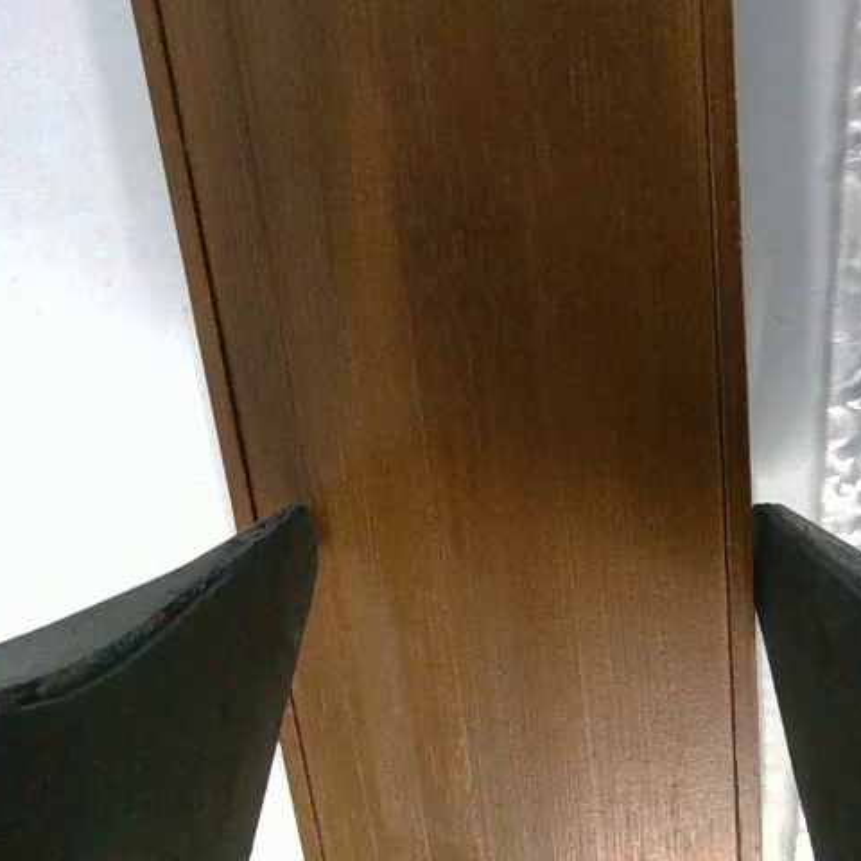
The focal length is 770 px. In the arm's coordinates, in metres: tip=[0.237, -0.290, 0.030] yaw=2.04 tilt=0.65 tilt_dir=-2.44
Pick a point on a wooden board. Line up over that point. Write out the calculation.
Wooden board: at (451, 162)
Spot straight below the gripper: (535, 530)
Gap right in the picture ~ -0.013 m
Gap up in the picture ~ 0.067 m
Picture right, in the arm's axes = (cos(yaw), sin(yaw)) = (cos(2.04), sin(2.04)) = (-0.452, 0.892)
Picture up, in the arm's axes = (-sin(yaw), cos(yaw)) = (-0.892, -0.452)
Move = gap right * picture right + gap up * picture up = -0.013 * (-0.452, 0.892) + 0.067 * (-0.892, -0.452) = (-0.054, -0.042) m
New position = tip + move = (0.237, -0.290) + (-0.054, -0.042) = (0.183, -0.332) m
Length of the move = sqrt((-0.054)**2 + (-0.042)**2) = 0.068 m
Lined up already (within 0.02 m)? 0.068 >= 0.02, so no
